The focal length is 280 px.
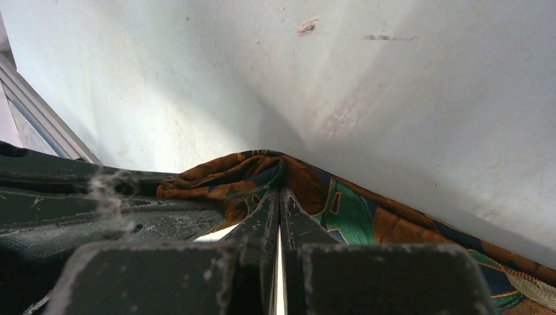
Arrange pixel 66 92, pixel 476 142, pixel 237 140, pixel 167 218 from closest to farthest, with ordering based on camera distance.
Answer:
pixel 476 142
pixel 167 218
pixel 237 140
pixel 66 92

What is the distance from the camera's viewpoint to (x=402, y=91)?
0.343ft

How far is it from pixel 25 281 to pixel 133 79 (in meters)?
0.15

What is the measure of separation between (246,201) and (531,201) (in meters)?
0.11

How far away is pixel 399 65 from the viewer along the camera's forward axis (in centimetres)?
10.2

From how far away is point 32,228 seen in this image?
0.293 ft

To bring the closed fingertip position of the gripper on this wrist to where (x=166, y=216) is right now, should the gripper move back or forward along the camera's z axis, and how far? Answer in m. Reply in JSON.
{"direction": "back", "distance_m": 0.031}

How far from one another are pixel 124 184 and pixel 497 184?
142mm

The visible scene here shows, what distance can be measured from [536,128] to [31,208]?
6.43 inches

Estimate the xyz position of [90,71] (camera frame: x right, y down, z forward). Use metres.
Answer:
(-0.167, -0.075, 0.244)

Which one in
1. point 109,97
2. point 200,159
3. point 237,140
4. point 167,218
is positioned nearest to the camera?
point 167,218

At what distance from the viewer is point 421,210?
0.12 m

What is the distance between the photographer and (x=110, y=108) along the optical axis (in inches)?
9.80

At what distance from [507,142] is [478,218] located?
0.03 meters

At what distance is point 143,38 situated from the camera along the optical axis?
181 millimetres

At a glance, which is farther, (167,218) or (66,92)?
(66,92)

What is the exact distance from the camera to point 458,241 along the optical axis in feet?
0.36

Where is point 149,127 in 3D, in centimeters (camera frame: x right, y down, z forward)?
(-10.3, -2.4, 22.2)

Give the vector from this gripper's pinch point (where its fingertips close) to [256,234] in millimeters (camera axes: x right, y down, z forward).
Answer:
(-6, 5, -65)

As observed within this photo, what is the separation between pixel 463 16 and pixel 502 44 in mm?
14

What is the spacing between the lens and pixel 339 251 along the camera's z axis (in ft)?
0.11

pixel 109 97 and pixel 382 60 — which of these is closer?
pixel 382 60

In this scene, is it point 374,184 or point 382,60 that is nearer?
point 382,60

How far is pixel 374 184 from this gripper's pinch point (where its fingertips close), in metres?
0.05

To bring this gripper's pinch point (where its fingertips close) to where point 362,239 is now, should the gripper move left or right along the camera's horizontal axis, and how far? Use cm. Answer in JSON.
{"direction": "right", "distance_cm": 3.8}

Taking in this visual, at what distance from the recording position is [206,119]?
17.7cm

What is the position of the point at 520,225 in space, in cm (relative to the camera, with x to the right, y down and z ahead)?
(8.6, 2.4, 10.0)
